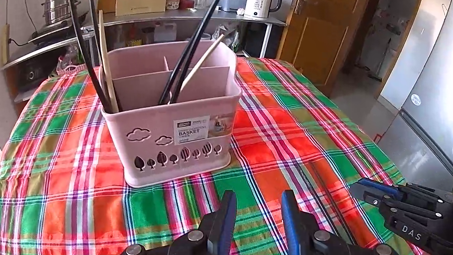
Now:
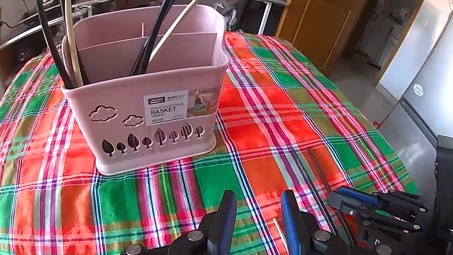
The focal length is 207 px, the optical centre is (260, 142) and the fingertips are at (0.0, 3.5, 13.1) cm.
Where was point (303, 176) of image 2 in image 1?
[306, 184]
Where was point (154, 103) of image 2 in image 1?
[182, 126]
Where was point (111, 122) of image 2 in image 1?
[144, 141]
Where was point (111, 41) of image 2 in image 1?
[142, 74]
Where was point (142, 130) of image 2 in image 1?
[170, 148]
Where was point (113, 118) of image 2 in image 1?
[147, 138]
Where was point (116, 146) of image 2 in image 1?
[147, 162]
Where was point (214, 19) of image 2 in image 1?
[226, 54]
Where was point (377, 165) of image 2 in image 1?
[373, 173]
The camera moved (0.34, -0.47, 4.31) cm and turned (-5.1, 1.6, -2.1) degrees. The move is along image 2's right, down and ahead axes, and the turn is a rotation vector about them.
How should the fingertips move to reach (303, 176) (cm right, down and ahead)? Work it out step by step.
Same point in image 1: (306, 184)
Lens distortion: too large to triangulate
Depth by eye ≈ 24.7 cm
Right of the camera = (x - centre x) · depth / focal length = (303 - 260) · 24.7 / 207 = 5.1 cm
Down from the camera = (y - centre y) · depth / focal length = (176 - 142) · 24.7 / 207 = 4.1 cm
From the fingertips = (right, down, depth) - fingertips = (5.1, 4.1, 24.7) - (0.0, 3.5, 13.1) = (5.1, 0.6, 11.6) cm
Between the fingers? no
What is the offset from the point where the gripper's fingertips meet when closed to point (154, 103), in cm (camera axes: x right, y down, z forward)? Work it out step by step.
Same point in image 1: (182, 126)
Lens distortion: too large to triangulate
Depth by eye ≈ 15.3 cm
Right of the camera ≈ -8.8 cm
Down from the camera ≈ -3.2 cm
From the fingertips = (right, down, depth) - fingertips = (-8.8, -3.2, 15.3) - (0.0, 3.5, 13.1) = (-8.8, -6.7, 2.2) cm
Between the fingers? no
